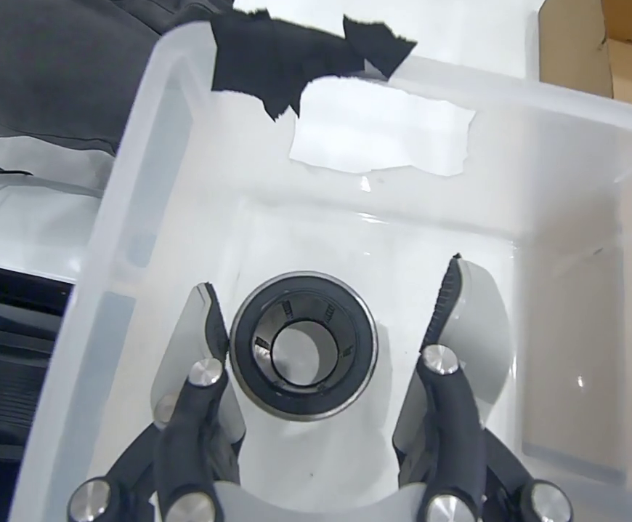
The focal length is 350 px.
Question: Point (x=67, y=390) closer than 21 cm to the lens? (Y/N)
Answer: Y

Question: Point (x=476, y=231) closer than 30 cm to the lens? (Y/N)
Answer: Y

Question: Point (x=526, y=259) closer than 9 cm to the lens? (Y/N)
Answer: N

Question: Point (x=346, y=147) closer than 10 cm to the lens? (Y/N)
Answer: N

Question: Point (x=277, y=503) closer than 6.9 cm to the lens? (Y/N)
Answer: N

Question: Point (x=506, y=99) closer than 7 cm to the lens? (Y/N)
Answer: N

